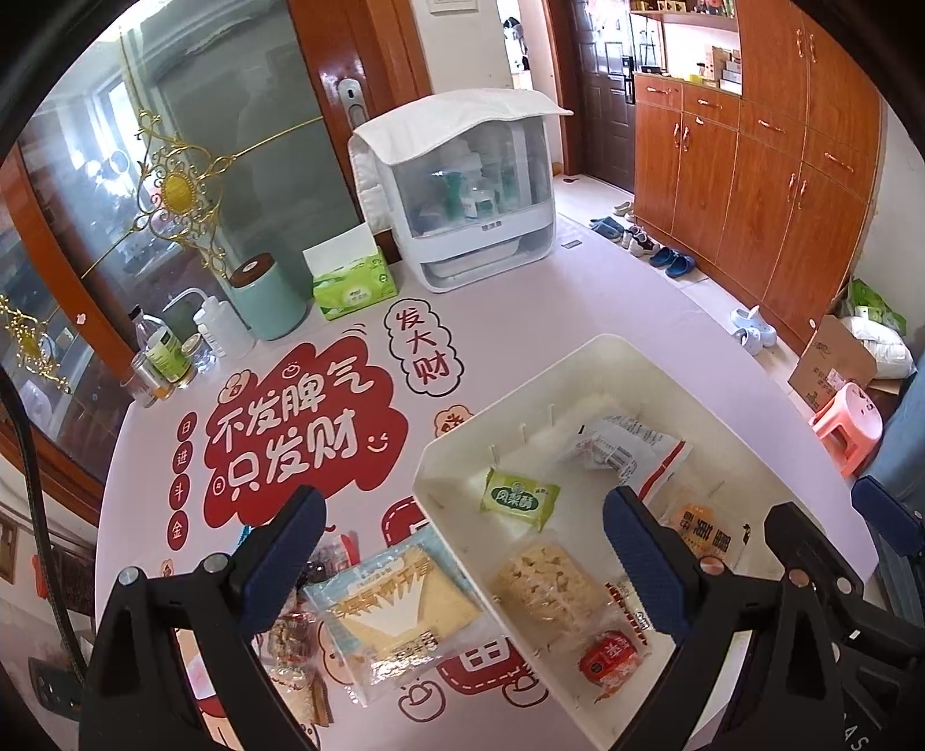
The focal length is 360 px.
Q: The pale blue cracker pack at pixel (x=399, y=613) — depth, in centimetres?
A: about 25.4 centimetres
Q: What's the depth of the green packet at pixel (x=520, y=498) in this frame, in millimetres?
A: about 315 millimetres
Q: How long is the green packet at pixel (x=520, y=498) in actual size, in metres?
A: about 0.069 metres
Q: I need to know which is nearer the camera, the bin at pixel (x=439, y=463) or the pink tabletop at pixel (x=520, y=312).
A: the bin
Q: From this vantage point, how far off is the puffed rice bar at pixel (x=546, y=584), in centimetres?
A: about 24.8 centimetres
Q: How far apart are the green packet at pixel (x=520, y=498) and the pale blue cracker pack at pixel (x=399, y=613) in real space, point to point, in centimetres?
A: about 15.0 centimetres
